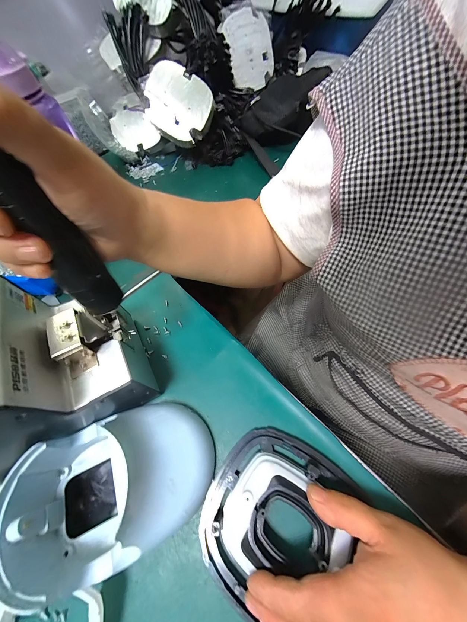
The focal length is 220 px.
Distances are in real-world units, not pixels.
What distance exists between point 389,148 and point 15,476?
1.261 ft

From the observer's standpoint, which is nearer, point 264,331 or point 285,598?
point 285,598

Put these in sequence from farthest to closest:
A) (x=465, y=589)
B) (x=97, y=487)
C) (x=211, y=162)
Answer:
(x=211, y=162), (x=97, y=487), (x=465, y=589)

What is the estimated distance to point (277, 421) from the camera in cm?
24.6

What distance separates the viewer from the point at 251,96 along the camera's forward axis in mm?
504

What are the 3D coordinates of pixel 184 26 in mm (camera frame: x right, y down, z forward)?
(-102, -588, 457)

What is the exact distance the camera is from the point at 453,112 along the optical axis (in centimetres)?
14.2

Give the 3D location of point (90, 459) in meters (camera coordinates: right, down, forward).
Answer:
(-0.144, 0.150, 0.223)

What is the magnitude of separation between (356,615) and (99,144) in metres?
0.871

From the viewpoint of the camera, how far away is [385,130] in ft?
0.537

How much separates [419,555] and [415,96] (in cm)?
31.5

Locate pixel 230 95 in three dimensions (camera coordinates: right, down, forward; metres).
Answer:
(-0.007, -0.500, 0.513)

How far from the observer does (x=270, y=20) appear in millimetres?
568

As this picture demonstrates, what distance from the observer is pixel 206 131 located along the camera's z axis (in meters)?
0.477

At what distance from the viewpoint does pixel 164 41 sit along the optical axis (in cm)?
45.7

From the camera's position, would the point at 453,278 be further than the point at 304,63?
No

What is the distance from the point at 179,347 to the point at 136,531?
17.7 centimetres

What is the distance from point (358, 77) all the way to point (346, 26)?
626 mm

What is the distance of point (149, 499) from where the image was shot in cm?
17.3

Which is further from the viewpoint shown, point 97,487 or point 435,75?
point 97,487

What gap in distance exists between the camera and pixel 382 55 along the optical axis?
0.542 ft

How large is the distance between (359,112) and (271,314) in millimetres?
424

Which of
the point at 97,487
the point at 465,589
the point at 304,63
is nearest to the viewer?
the point at 465,589
